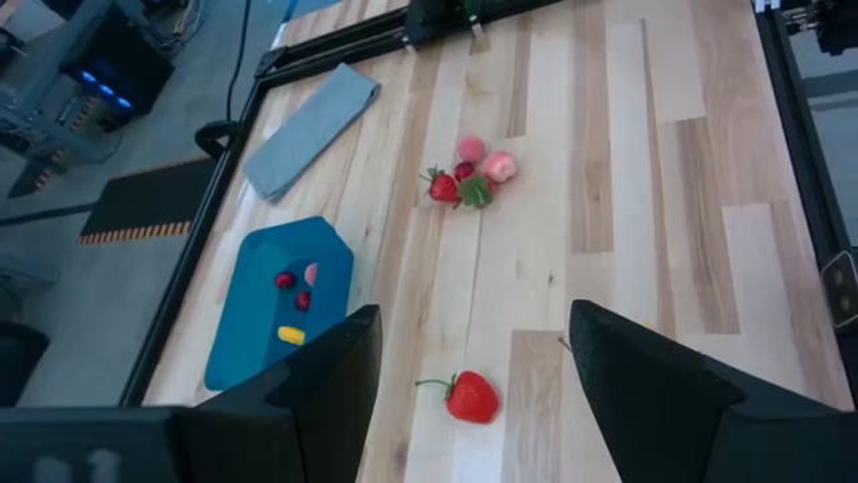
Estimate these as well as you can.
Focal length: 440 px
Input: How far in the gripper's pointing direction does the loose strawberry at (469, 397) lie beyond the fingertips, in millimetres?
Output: approx. 200 millimetres
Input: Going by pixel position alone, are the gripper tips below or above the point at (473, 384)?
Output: above
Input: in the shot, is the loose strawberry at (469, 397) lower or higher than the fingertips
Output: lower
